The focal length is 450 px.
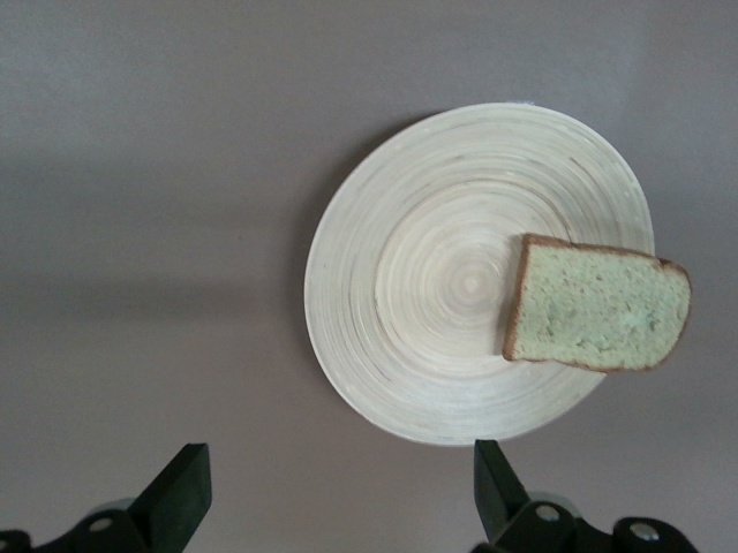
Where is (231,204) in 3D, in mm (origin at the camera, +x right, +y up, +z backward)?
(-115, 62, -362)

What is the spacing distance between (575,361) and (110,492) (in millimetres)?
456

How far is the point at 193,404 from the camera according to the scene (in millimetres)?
410

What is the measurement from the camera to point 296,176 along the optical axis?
364 millimetres

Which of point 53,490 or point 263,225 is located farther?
point 53,490

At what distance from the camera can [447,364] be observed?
0.421m

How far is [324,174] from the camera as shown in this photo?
1.206ft

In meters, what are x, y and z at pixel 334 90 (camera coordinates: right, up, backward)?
(-0.029, 0.149, -0.347)

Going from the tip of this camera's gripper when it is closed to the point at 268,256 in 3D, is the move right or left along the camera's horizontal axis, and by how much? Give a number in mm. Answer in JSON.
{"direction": "left", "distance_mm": 78}

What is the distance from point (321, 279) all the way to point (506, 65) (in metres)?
0.230

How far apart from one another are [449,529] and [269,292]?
1.130 feet

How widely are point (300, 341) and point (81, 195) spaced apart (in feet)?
0.693

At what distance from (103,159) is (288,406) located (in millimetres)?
262

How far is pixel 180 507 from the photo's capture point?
12.8 centimetres

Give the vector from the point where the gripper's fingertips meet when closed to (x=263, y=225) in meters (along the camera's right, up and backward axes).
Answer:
(-0.080, 0.109, -0.207)

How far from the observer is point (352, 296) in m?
0.375

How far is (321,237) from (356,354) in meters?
0.110

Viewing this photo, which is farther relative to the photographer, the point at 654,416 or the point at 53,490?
the point at 654,416

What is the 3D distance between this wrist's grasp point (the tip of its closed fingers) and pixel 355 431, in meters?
0.297

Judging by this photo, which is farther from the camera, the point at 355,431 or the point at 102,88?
the point at 355,431

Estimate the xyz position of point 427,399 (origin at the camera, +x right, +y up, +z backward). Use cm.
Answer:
(5.1, -11.0, -41.8)

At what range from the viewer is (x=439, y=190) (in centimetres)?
36.5

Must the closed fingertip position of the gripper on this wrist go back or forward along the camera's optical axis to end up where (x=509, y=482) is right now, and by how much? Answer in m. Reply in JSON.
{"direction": "back", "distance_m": 0.045}

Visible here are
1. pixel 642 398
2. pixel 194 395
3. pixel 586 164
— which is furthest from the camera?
pixel 642 398

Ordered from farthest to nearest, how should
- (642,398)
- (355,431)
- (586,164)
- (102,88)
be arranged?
(642,398)
(355,431)
(586,164)
(102,88)

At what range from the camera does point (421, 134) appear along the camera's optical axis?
331mm

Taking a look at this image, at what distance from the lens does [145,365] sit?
0.392 meters
